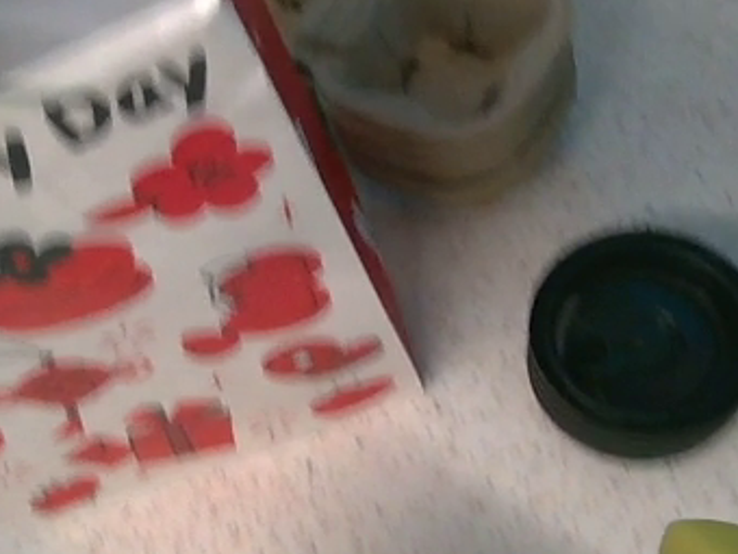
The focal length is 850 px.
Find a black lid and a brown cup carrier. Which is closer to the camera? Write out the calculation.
Black lid: pixel (650, 326), depth ≈ 35.0 cm
Brown cup carrier: pixel (437, 55), depth ≈ 42.6 cm
Comparison: 35.0 < 42.6
Answer: black lid
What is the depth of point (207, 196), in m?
0.247
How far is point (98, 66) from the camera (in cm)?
19.8
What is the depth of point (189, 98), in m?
0.214
